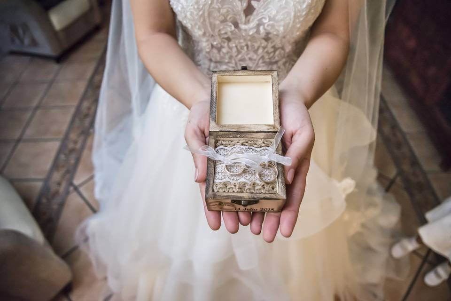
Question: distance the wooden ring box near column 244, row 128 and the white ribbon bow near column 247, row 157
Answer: roughly 1.9 inches

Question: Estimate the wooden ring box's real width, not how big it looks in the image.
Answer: Approximately 3.4 inches.

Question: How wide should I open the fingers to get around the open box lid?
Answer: I'd say 3.7 inches.

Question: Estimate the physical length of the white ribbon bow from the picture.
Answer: About 5.0 inches, I think.

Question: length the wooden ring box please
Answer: 7.3 inches or so.

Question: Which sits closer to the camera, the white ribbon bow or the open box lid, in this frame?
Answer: The white ribbon bow, it seems.

